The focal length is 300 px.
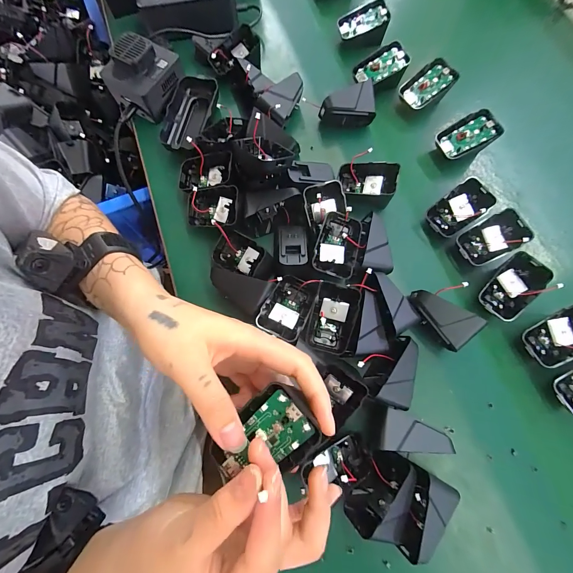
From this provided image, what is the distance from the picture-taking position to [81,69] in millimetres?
421

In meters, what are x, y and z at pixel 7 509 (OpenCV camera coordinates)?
(-0.167, 0.133, 0.178)

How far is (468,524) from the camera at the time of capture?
27.6 cm

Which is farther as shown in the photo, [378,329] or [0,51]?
[0,51]

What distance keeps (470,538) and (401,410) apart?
0.131m

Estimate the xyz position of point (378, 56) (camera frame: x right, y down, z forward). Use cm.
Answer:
(12.8, -31.9, 41.3)

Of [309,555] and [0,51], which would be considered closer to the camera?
[309,555]

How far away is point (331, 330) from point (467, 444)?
171 mm

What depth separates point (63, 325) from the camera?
0.742 feet

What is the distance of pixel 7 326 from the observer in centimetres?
18.2

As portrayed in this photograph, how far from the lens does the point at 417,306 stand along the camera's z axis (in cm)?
29.9

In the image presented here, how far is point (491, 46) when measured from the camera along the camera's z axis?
2.051 feet

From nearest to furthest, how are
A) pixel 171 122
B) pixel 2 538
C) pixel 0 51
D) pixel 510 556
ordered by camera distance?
pixel 2 538, pixel 510 556, pixel 171 122, pixel 0 51

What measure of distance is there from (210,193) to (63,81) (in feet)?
0.901

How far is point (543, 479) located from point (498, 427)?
0.056 m

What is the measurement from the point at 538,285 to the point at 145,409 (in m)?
0.430

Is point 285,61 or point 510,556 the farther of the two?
point 285,61

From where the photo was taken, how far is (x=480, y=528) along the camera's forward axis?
27.5cm

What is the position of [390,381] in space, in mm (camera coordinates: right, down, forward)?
(93, 86, 269)

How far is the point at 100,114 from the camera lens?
1.513 ft

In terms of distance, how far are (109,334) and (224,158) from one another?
0.237 m

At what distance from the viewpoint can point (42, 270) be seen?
0.704ft

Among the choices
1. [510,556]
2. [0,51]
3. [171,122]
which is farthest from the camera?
[0,51]
